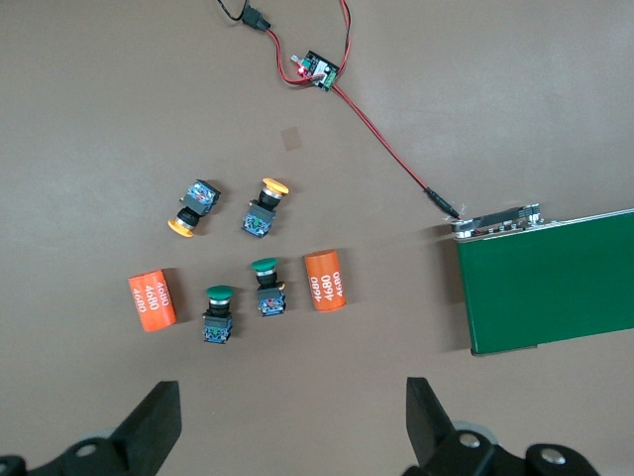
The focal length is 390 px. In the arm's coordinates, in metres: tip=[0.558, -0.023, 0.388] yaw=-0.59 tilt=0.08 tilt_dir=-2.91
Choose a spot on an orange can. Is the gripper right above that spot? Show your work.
Orange can: pixel (149, 287)
Spot straight below the gripper: (328, 245)
Error right in the image ≈ -0.251 m
Error up in the image ≈ -0.050 m
Image right, in the arm's axes = (cos(yaw), sin(yaw)) = (cos(-0.59), sin(-0.59)) = (0.831, -0.556)
Image up, in the arm's axes = (-sin(yaw), cos(yaw)) = (0.556, 0.831)
Move = error right * image right + error up * image up = -0.251 * (0.831, -0.556) + (-0.050) * (0.556, 0.831) = (-0.236, 0.098) m
Goal = tip + move = (0.558, -0.023) + (-0.236, 0.098) = (0.322, 0.075) m
Distance to move = sqrt((-0.236)^2 + 0.098^2) = 0.256 m
Lined up (within 0.02 m)? 0.256 >= 0.02, so no
